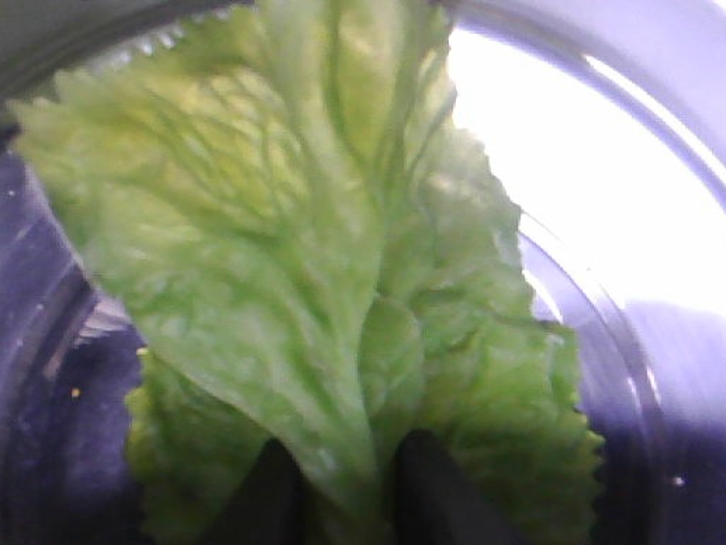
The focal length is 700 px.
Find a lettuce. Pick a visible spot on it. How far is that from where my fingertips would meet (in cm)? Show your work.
Where the fingertips would meet: pixel (348, 483), depth ≈ 12.0 cm
Lettuce: pixel (290, 266), depth ≈ 10.1 cm
Ahead = object depth - fingertip depth = 10.1 - 12.0 = -1.9 cm
Right of the fingertips ≈ -0.8 cm
Down from the fingertips ≈ -3.6 cm
Straight-line distance = √(ahead² + right² + down²) = √((-1.9)² + (-0.8)² + (-3.6)²) = 4.1 cm
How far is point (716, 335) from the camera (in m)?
0.127
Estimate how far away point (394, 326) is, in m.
0.106
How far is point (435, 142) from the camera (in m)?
0.108
